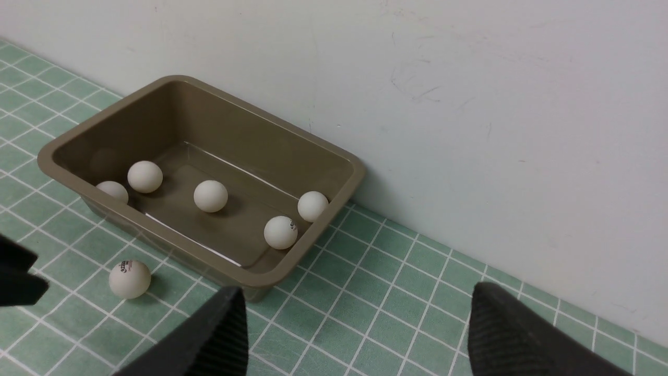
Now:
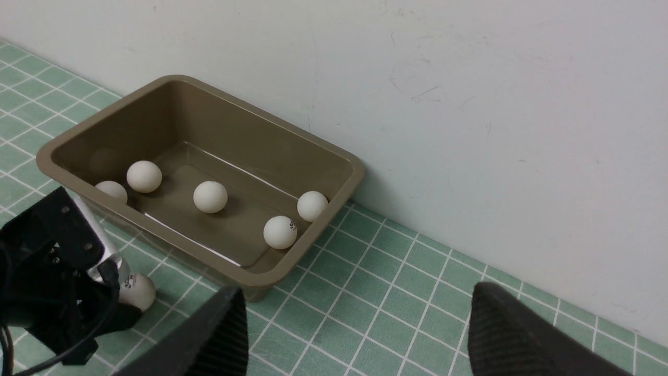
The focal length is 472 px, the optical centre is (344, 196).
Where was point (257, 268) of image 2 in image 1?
[257, 268]
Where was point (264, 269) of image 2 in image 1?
[265, 269]
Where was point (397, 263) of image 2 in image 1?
[397, 264]
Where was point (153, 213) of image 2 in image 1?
[153, 213]
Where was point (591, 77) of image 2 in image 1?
[591, 77]
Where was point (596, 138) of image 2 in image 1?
[596, 138]
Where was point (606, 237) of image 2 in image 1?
[606, 238]
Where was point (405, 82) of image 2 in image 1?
[406, 83]
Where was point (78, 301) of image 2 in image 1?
moved
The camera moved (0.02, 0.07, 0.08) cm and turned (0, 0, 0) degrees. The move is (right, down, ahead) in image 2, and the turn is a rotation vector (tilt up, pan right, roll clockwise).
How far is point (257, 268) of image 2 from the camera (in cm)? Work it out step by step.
Same point in image 1: (257, 268)
Lens distortion: small
Corrected for the turn = (257, 268) rotated by (0, 0, 0) degrees = (257, 268)
Shift in x = 257 - 257 = 0 px, too small to triangulate
Estimated depth: about 55.0 cm
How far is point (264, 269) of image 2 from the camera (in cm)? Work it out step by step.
Same point in image 1: (265, 269)
Lens distortion: small
Corrected for the turn = (265, 269) rotated by (0, 0, 0) degrees = (265, 269)
Shift in x = 265 - 264 = 1 px, too small to triangulate
Estimated depth: about 55.0 cm
